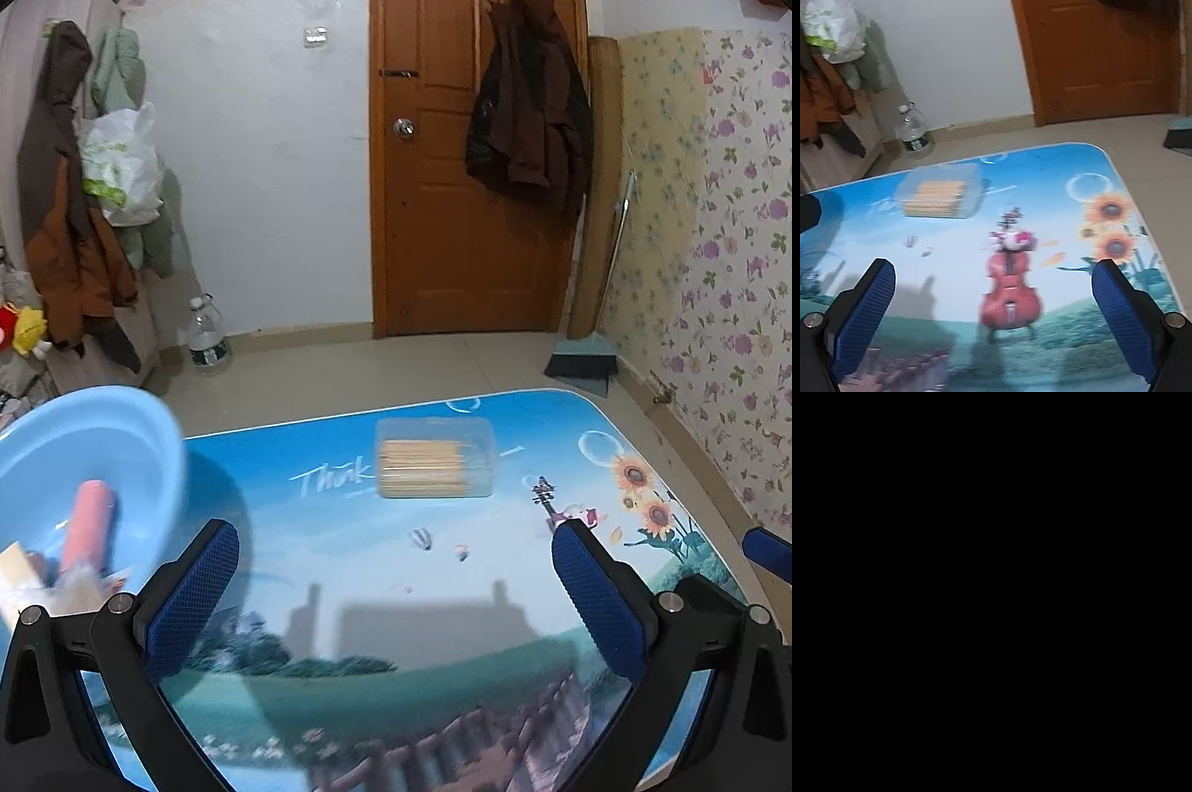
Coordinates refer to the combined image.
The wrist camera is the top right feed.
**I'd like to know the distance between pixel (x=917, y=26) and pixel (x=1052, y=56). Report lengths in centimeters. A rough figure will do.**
roughly 74 centimeters

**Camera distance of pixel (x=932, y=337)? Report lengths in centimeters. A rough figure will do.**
Its depth is about 19 centimeters.

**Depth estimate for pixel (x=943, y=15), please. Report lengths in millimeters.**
1242 millimeters from the camera.

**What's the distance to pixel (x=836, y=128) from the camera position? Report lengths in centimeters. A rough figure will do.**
Close to 109 centimeters.

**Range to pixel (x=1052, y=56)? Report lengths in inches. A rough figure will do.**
Pixel (x=1052, y=56) sits about 53 inches away.

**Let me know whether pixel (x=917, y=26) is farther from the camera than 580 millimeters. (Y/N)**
Y

